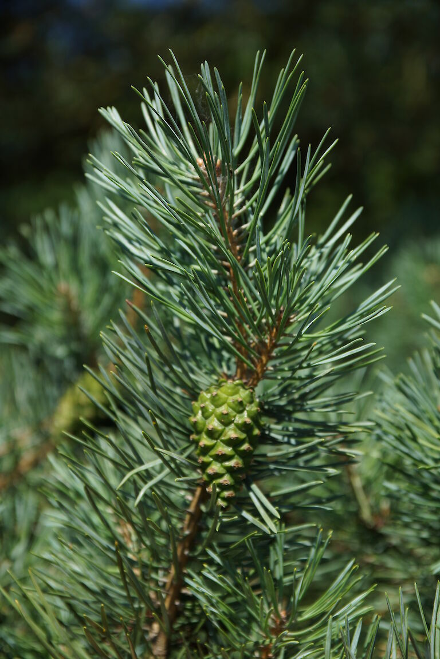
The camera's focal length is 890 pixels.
Which sits closer to the camera, the point at column 14, row 520 or the green pine cone located at column 226, row 435, in this frame? The green pine cone located at column 226, row 435
Let me know the depth of the brown twig located at column 179, row 573. [inches] 11.4 in
Can you tell how far the point at column 188, row 419 is from the camera, in inches? 11.8 in
How far away does the point at column 309, row 403 sit from the point where this was shot, in inches? 12.2 in
Please report the distance between the lens and the point at column 141, row 381. [inches] 11.0 in
